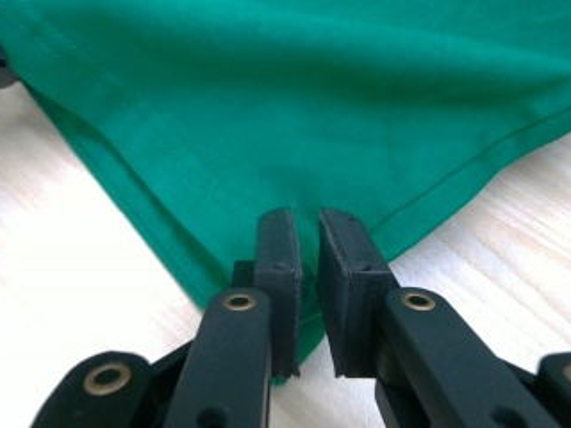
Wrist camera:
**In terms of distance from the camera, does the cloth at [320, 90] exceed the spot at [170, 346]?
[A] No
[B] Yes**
B

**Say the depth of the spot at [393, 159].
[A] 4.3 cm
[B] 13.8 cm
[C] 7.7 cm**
B

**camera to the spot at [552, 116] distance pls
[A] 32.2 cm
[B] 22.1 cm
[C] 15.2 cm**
C

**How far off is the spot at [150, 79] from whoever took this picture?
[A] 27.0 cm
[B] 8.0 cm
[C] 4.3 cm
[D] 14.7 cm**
D

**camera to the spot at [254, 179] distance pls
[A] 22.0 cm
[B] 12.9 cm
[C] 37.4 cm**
B

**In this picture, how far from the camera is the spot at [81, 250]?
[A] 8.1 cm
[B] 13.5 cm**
B

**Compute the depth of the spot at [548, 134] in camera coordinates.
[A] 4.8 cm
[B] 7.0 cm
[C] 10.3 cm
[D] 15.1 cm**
D

